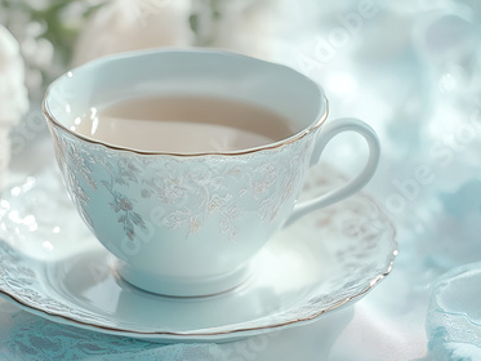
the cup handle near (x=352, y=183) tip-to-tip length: 4.6 cm
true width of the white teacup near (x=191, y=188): 10.8 cm
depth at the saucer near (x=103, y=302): 43.7 cm
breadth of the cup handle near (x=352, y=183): 2.3 cm
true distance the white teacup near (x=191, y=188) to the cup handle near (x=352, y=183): 7.6 cm
